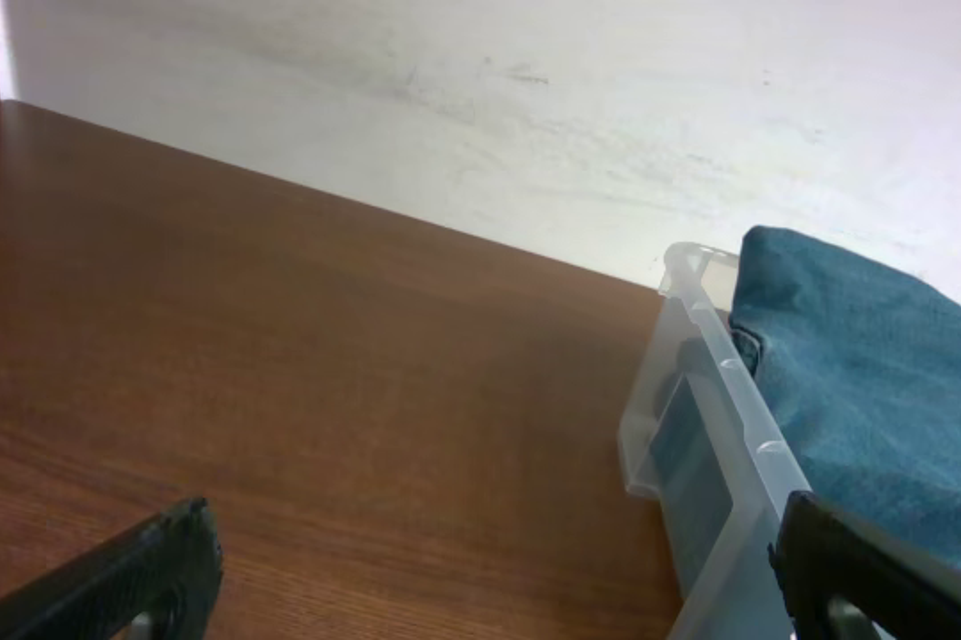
Please find the distance between the jeans located at column 894, row 409 and the gripper's fingertips. In millimeters, please.
=> 262
